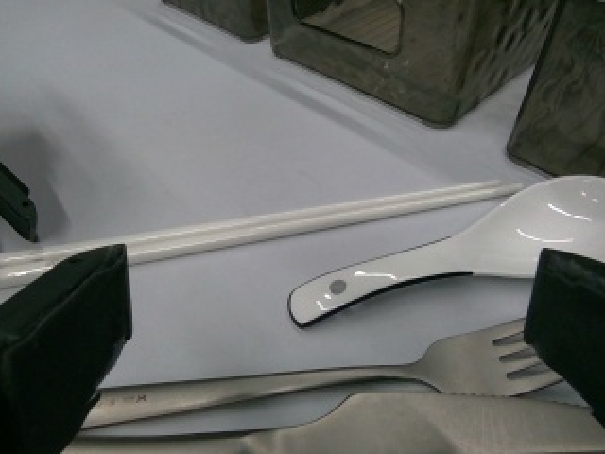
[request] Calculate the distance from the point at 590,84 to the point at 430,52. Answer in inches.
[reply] 2.8 inches
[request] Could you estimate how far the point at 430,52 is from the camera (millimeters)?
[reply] 205 millimeters
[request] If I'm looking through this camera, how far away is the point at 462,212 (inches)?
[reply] 7.4 inches
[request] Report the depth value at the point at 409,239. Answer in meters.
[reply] 0.181 meters
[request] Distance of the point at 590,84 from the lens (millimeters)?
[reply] 164 millimeters
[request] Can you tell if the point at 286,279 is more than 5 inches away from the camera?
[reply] yes
